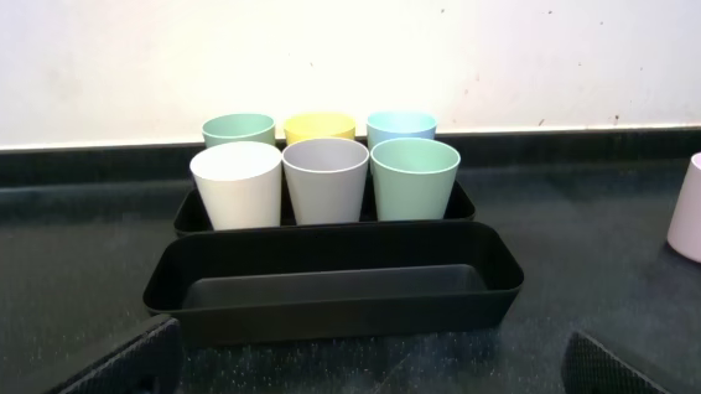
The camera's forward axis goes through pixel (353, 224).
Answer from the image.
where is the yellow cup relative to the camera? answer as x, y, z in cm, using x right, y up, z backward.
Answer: (-1.6, 12.0, -47.8)
